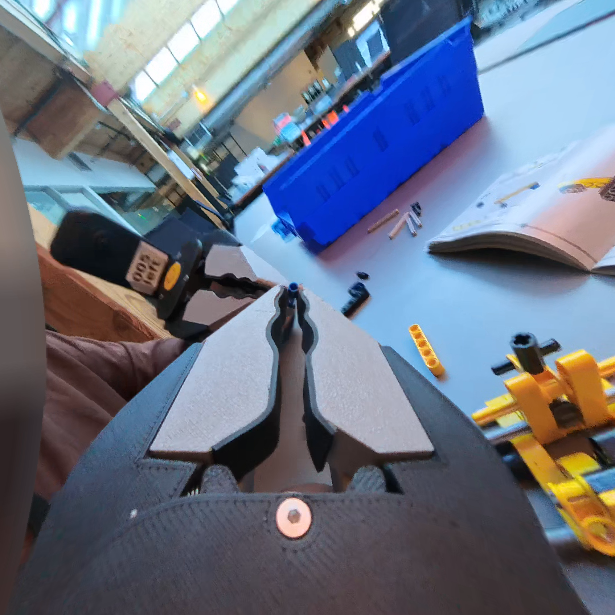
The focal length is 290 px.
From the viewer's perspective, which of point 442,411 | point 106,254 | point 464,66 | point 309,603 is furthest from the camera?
point 464,66

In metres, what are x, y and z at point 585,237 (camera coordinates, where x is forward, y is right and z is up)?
(0.163, 0.145, 0.037)

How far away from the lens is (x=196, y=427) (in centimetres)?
6.7

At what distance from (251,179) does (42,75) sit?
3.005 meters

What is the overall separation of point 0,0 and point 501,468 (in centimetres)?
482.8

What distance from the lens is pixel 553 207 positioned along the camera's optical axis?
17.5cm

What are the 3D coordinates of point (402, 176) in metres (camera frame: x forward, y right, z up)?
(0.401, 0.124, 0.173)

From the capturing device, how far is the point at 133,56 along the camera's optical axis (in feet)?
12.608

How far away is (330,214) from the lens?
39.3 cm

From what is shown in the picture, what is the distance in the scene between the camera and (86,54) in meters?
3.726

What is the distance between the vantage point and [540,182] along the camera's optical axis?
198 millimetres

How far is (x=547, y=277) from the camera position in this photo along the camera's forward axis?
0.173 metres

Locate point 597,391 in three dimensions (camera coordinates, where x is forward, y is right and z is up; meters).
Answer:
(0.101, 0.095, -0.028)

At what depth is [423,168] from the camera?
15.87 inches

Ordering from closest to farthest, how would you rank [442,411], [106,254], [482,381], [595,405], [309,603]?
1. [309,603]
2. [442,411]
3. [595,405]
4. [482,381]
5. [106,254]

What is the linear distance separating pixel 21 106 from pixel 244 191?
10.665 feet

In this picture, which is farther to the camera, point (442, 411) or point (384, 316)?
point (384, 316)

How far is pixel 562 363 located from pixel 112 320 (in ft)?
3.309

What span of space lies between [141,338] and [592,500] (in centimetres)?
101.1

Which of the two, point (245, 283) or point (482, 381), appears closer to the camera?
point (482, 381)

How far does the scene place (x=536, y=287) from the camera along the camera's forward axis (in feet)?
0.566

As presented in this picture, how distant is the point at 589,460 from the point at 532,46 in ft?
2.082

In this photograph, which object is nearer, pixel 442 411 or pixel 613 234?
pixel 442 411
